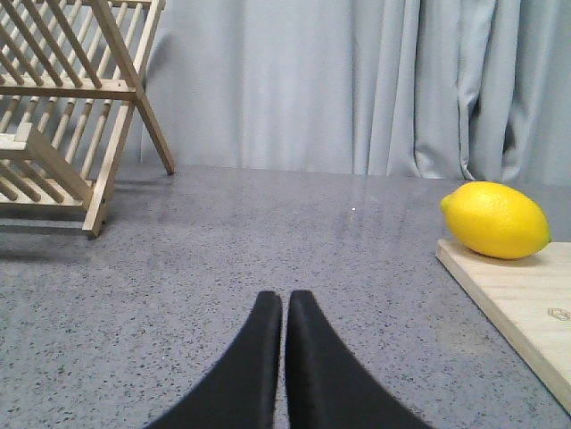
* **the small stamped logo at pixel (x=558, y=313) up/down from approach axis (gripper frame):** down: 4 in
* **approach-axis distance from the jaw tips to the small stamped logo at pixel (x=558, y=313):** 6 in
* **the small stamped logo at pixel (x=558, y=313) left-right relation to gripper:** right
